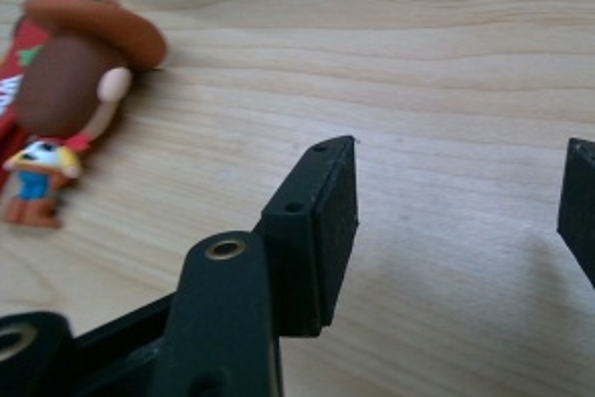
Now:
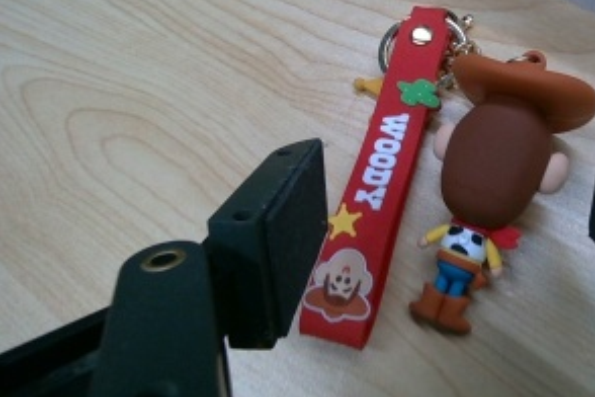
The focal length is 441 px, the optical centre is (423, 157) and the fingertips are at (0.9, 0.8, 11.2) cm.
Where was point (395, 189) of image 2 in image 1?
out of view
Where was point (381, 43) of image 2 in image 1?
[13, 26]
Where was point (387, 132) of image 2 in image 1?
[2, 91]
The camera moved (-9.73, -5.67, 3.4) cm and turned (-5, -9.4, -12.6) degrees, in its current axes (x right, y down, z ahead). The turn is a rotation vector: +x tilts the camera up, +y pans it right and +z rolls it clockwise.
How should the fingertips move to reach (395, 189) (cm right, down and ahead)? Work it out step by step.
Match in image 1: out of view, so can't triangulate
Estimated depth ≈ 12.2 cm
Right of the camera = (x - centre x) * depth / focal length = (395 - 423) * 12.2 / 441 = -0.8 cm
Down from the camera = (y - centre y) * depth / focal length = (189 - 157) * 12.2 / 441 = 0.9 cm
Offset = (right, down, depth) - fingertips = (-0.8, 0.9, 12.2) - (0.9, 0.8, 11.2) = (-1.7, 0.1, 1.0) cm
Between the fingers? maybe
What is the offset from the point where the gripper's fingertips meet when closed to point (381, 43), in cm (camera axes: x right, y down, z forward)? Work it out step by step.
Match in image 1: (13, 26)
Lens distortion: small
Without the rotation = (13, 26) rotated by (5, 9.4, 12.6) degrees = (156, -71)
Shift in x = 156 - 381 = -225 px
Pixels from centre = 156 - 423 = -267 px
Depth = (focal length * move right - pixels from centre * move ahead) / shift = (441 * (-9.73) - (-267) * 3.4) / (-225) = (-4290.93 - (-907.8)) / (-225) = -3383.13 / (-225) = 15.0 cm
Right of the camera = (x - centre x) * depth / focal length = (381 - 423) * 15.0 / 441 = -1.4 cm
Down from the camera = (y - centre y) * depth / focal length = (43 - 157) * 15.0 / 441 = -3.9 cm
Offset = (right, down, depth) - fingertips = (-1.4, -3.9, 15.0) - (0.9, 0.8, 11.2) = (-2.3, -4.7, 3.8) cm
Between the fingers? no
